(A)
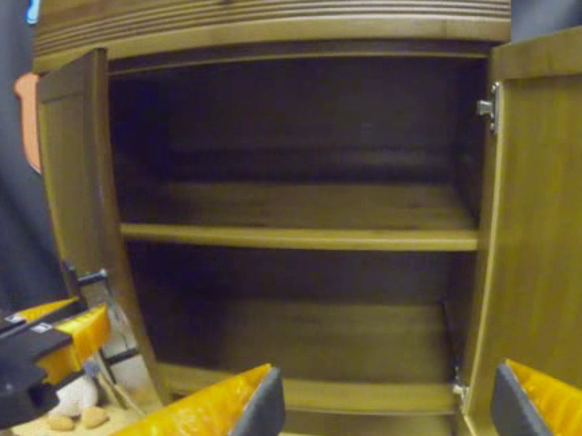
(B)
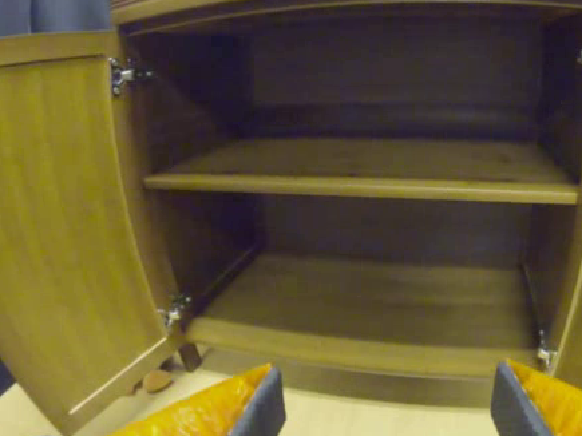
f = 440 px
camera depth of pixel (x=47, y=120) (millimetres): 387
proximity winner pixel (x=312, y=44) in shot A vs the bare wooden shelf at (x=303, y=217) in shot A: pixel (x=312, y=44) in shot A
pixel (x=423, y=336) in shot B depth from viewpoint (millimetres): 568
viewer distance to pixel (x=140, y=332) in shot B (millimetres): 540
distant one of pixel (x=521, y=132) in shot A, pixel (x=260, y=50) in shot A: pixel (x=260, y=50) in shot A
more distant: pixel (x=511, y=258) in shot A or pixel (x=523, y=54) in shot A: pixel (x=511, y=258) in shot A
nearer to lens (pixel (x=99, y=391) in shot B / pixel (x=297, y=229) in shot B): pixel (x=99, y=391) in shot B
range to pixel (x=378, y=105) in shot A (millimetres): 693
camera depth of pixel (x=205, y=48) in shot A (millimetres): 404
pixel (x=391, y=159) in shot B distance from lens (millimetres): 525
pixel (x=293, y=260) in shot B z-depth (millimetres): 827
